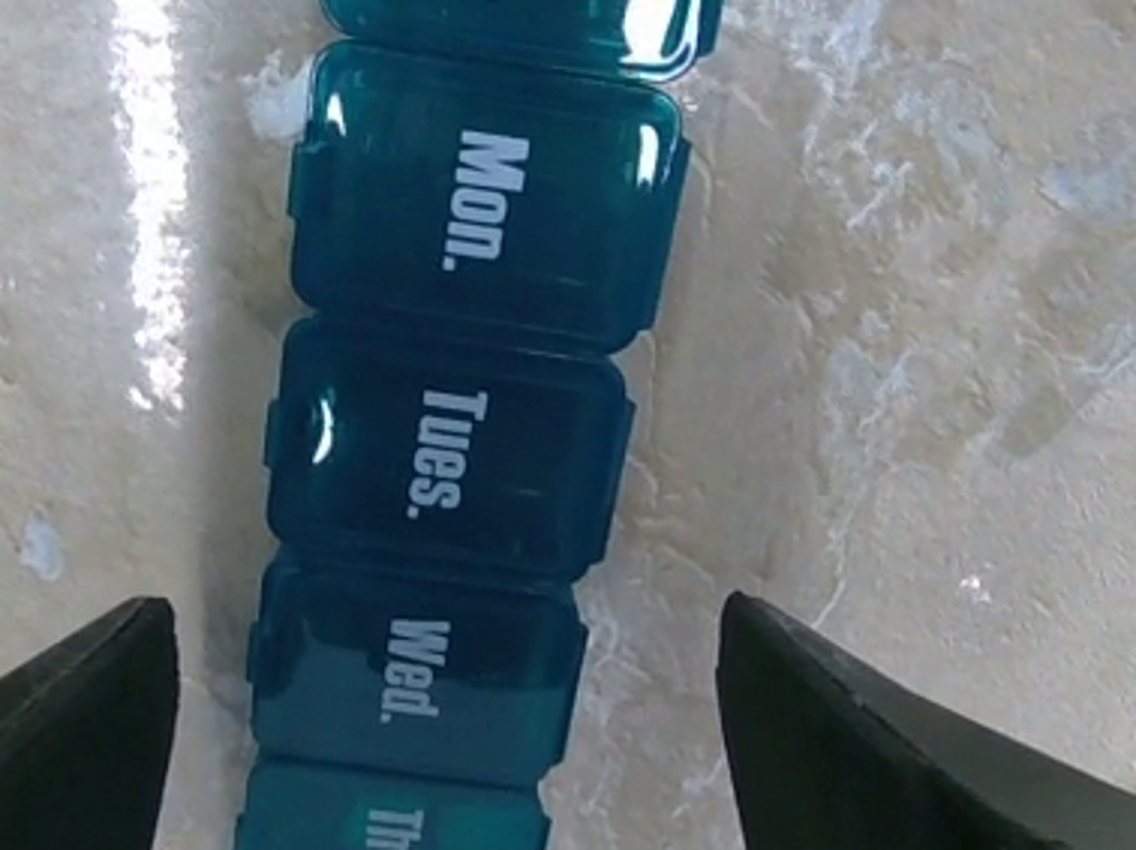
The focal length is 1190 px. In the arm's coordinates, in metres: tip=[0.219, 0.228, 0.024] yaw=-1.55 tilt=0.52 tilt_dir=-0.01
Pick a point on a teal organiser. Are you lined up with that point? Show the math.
Teal organiser: pixel (461, 494)
Spot straight below the gripper: (445, 622)
Error right in the image: about 0.002 m
Error up in the image: about 0.020 m
Image right, in the arm's axes = (cos(yaw), sin(yaw)) = (cos(-1.55), sin(-1.55)) = (0.021, -1.000)
Image up, in the arm's axes = (-sin(yaw), cos(yaw)) = (1.000, 0.021)
Move = error right * image right + error up * image up = 0.002 * (0.021, -1.000) + 0.020 * (1.000, 0.021) = (0.020, -0.002) m
New position = tip + move = (0.219, 0.228) + (0.020, -0.002) = (0.239, 0.226) m
Length of the move = sqrt(0.020^2 + (-0.002)^2) = 0.02010 m
Lined up (within 0.02 m)? 0.02010 >= 0.02, so no
